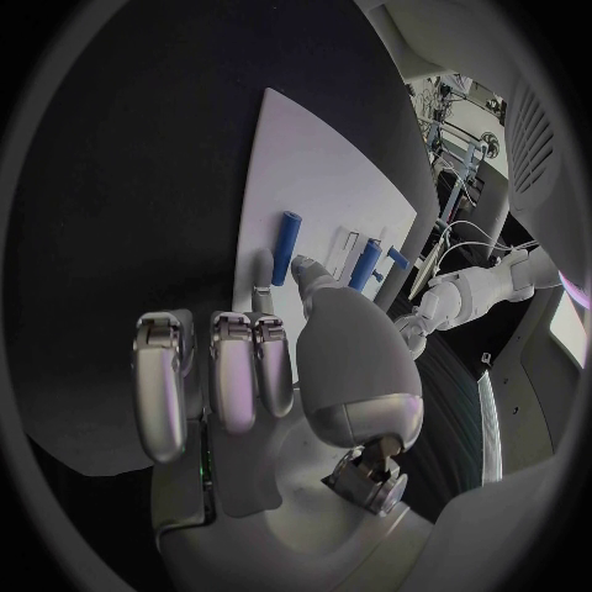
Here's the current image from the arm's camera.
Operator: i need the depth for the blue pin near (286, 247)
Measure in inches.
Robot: 4.9 in
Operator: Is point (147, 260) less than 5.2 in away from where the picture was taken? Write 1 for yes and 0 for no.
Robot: 1
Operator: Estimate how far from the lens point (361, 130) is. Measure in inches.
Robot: 4.7 in
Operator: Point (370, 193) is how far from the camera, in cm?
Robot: 17.2 cm
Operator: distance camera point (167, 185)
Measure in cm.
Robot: 6.8 cm
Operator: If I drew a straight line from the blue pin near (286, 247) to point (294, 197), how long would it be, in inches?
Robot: 1.3 in
